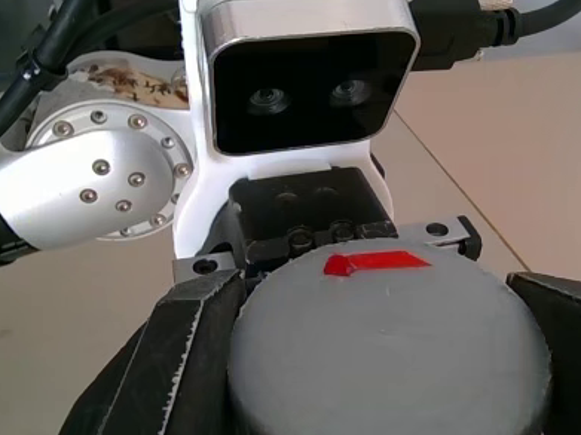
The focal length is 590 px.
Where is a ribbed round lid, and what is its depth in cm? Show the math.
Pixel: (391, 386)
Endpoints: (231, 380), (549, 380)
Span in pixels = 549 - 231 = 318 px
Actual span ≈ 4.3 cm
Depth = focal length * actual span / span in pixels = 590 * 4.3 / 318 = 8.0 cm
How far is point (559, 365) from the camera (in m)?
0.08
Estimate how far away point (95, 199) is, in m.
0.19
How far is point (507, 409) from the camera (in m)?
0.07
